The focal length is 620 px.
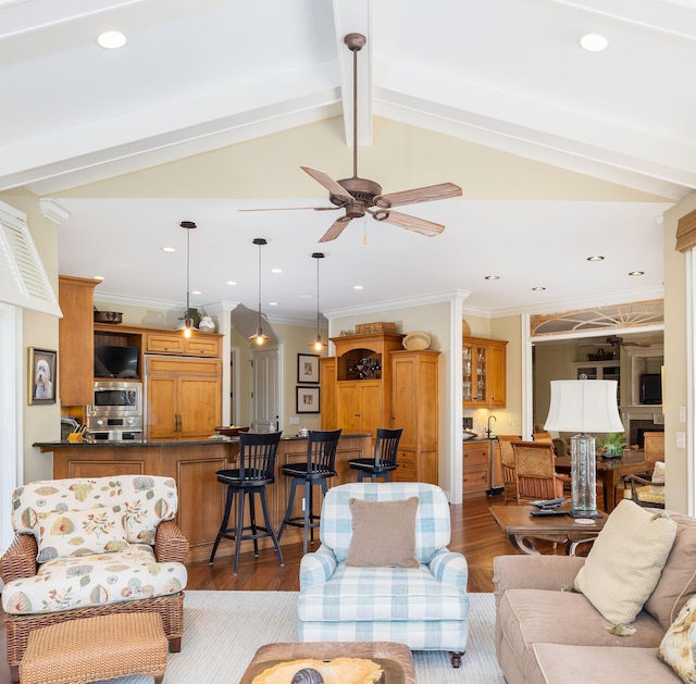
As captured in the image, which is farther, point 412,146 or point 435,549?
point 412,146

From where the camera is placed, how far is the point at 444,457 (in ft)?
26.3

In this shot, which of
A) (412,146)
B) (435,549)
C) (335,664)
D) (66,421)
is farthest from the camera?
(66,421)

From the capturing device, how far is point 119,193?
14.0 feet

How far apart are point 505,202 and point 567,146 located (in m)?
0.57

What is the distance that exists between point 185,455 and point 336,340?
13.6 feet

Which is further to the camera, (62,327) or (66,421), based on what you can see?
(66,421)

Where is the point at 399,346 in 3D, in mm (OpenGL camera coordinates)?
(707, -60, -8516)

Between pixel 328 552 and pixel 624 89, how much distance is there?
9.92ft

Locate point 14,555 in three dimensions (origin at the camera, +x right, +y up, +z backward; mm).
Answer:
(-1690, -1081, -3152)

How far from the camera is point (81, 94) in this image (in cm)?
357

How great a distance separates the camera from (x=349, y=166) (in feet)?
13.8

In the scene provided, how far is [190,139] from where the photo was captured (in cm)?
401

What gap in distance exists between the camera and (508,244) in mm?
5426

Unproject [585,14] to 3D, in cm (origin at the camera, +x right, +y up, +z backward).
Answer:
(110, 152, -289)

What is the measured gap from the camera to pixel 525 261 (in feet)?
20.0

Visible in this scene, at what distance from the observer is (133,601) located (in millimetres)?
3094

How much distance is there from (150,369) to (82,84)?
503 cm

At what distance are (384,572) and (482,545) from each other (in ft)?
8.80

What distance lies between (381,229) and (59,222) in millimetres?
2447

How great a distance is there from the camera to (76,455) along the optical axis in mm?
4688

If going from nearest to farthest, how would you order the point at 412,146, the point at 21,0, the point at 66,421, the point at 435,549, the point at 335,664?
the point at 335,664 < the point at 21,0 < the point at 435,549 < the point at 412,146 < the point at 66,421

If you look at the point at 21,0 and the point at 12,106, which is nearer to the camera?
the point at 21,0
